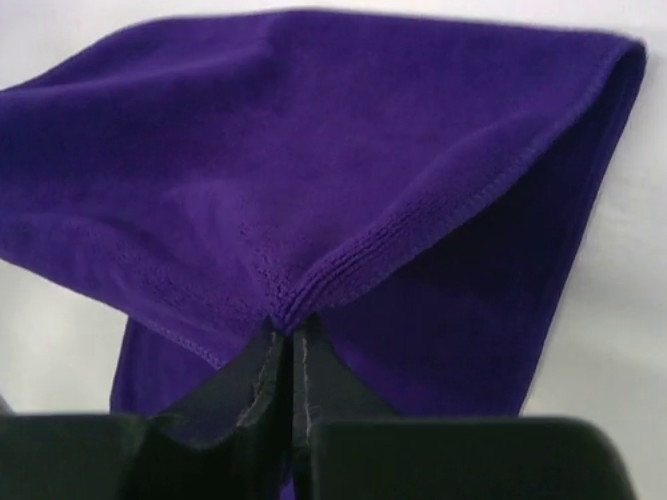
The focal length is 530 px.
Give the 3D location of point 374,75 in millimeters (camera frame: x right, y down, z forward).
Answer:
(20, -85, 257)

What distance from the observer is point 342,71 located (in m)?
0.265

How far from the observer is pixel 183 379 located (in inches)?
14.13

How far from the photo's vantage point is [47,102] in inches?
9.70

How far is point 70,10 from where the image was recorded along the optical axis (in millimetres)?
498

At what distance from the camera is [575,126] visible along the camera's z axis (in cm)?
21.5

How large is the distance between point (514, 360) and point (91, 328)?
0.372 meters

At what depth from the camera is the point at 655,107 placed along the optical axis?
0.204 m

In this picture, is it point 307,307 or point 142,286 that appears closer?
point 307,307

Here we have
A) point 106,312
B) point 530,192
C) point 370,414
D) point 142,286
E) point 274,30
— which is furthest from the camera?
point 106,312

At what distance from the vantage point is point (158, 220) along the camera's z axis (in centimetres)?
22.1

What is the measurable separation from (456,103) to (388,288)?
0.089m

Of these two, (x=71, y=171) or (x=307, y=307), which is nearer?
(x=307, y=307)

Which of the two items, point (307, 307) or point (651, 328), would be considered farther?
point (651, 328)

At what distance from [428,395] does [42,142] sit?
0.219m

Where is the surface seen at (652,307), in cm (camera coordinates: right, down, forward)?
(12.1, 2.2, 20.3)

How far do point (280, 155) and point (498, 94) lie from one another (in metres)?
0.098

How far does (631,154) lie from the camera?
20.9cm

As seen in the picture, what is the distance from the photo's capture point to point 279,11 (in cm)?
29.3

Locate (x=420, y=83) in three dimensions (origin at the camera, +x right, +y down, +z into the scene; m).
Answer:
(0.040, -0.077, 0.245)

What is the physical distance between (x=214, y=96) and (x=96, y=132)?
5.9 centimetres

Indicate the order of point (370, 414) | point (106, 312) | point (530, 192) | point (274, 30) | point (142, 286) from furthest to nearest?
point (106, 312) → point (274, 30) → point (530, 192) → point (142, 286) → point (370, 414)

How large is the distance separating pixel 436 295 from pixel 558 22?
0.419 feet
